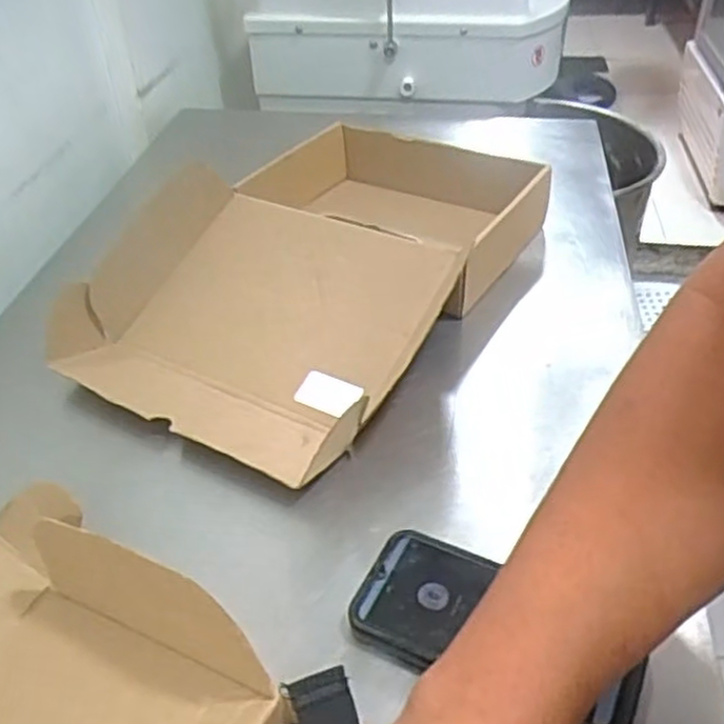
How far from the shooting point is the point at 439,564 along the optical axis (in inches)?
18.97

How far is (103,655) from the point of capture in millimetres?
429

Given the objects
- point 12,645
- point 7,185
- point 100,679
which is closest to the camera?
point 100,679

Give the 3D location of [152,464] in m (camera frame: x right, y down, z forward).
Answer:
(-0.160, 0.078, 0.580)

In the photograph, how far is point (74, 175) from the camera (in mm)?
915

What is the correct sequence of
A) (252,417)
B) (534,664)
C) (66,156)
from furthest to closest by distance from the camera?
(66,156) → (252,417) → (534,664)

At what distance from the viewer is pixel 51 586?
0.486 m

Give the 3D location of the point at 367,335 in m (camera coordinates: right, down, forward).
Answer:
(0.005, -0.023, 0.638)

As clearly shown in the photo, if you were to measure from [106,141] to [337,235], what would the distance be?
45.4cm

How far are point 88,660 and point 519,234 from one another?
54.2cm

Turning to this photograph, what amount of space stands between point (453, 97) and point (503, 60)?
95 millimetres

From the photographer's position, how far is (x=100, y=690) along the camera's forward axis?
409mm

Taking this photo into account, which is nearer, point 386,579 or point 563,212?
point 386,579

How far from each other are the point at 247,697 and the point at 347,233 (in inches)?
17.09

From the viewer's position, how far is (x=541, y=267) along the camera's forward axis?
31.28 inches

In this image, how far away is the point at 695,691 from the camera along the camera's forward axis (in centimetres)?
41.5

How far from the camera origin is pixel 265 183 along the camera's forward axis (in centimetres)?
82.0

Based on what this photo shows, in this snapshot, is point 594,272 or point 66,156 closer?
point 594,272

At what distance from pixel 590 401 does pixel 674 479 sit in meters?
0.323

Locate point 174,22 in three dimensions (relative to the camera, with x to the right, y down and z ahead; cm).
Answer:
(-26.1, -47.1, 105.4)

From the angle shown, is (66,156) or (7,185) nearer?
(7,185)

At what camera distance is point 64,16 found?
88.9cm

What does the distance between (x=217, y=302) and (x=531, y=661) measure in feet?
1.568
